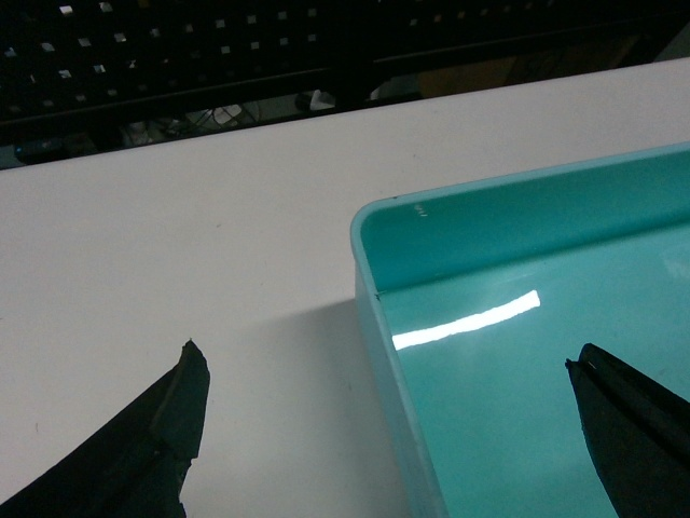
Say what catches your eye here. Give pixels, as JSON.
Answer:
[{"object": "box", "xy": [518, 216]}]

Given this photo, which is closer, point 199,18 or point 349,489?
point 349,489

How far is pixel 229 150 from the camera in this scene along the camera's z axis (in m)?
0.304

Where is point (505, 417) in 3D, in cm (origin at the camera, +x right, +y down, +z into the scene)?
(8.3, 8.2, 24.2)

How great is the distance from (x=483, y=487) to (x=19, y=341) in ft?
0.861

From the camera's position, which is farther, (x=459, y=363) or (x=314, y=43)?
(x=314, y=43)

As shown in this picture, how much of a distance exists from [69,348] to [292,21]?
464 millimetres

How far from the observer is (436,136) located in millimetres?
327

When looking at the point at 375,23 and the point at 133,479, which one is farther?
the point at 375,23

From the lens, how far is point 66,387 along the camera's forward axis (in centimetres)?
23.2

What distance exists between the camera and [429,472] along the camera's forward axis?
13.4cm

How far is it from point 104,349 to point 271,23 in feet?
1.477

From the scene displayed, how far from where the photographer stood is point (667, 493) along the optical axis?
0.244ft

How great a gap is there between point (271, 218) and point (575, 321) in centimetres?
20.3

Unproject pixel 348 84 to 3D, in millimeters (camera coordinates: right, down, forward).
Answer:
(-9, -268, 629)

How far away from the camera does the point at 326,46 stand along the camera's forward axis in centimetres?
57.3

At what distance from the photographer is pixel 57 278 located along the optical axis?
0.839ft

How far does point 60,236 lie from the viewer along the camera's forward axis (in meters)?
0.267
